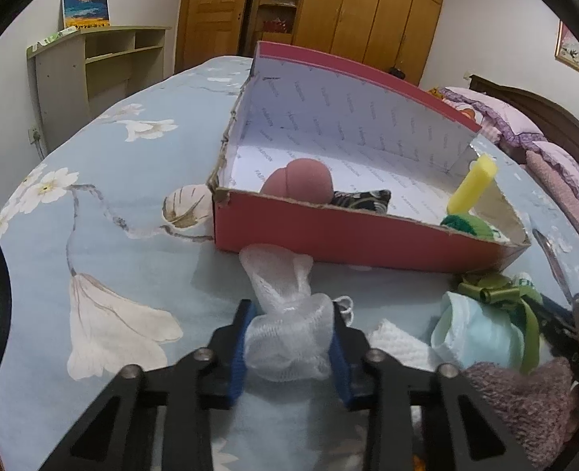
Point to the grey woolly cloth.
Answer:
(527, 404)

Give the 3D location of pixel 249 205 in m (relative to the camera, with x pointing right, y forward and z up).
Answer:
(-0.018, 0.111, 0.014)

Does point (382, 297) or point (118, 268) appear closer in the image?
point (118, 268)

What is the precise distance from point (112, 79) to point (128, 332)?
208.2 centimetres

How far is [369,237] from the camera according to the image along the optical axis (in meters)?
0.128

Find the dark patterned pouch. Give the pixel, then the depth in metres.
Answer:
(363, 200), 0.135 metres

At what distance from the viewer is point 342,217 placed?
0.116 metres

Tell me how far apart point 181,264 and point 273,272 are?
5.1 centimetres

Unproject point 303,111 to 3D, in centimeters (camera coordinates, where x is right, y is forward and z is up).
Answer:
(1.5, 23.4, 12.8)

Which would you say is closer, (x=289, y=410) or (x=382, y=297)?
(x=289, y=410)

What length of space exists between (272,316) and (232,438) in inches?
2.30

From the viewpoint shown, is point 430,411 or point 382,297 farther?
point 382,297

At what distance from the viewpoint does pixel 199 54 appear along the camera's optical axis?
2390 mm

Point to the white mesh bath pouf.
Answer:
(286,332)

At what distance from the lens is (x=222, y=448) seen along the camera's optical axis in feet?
0.234

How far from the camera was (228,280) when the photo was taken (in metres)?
0.128

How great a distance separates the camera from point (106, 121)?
0.219 meters

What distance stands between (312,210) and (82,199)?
15.6cm

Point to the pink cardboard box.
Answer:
(337, 231)

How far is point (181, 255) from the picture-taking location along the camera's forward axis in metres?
0.129

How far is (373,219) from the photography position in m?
0.117

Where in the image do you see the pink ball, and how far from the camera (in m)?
(298, 180), 0.138 m
